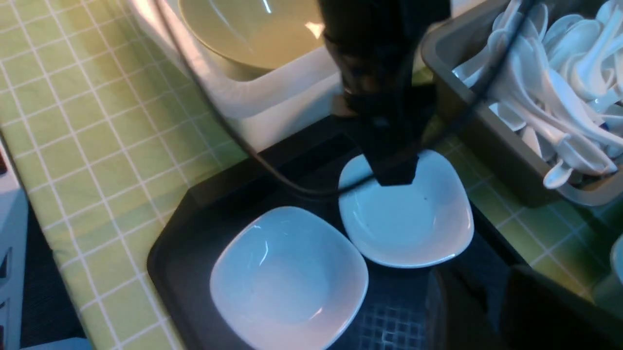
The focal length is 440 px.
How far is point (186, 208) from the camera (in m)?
0.42
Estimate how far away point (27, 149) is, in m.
0.47
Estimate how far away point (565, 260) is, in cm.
44.7
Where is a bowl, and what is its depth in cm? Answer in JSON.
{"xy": [288, 280], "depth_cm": 41.8}
